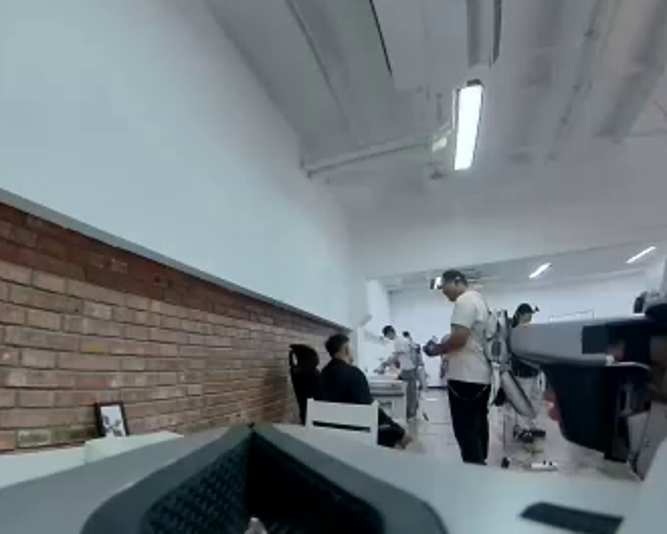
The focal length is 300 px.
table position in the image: <25, 470>
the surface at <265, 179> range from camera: 195 cm
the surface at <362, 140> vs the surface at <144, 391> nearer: the surface at <144, 391>
